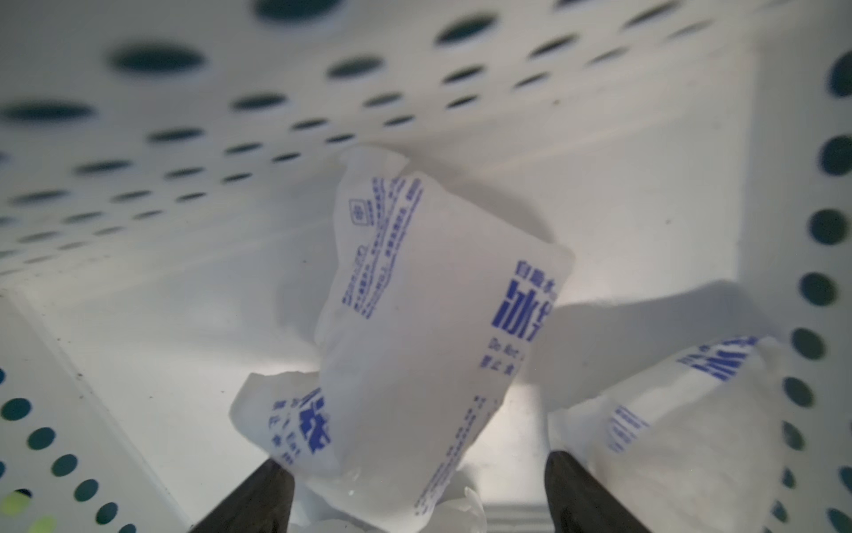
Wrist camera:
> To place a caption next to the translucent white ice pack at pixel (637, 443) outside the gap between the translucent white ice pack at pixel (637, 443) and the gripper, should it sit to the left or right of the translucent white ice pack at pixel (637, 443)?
Right
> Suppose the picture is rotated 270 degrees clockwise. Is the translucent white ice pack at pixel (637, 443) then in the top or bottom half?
Top
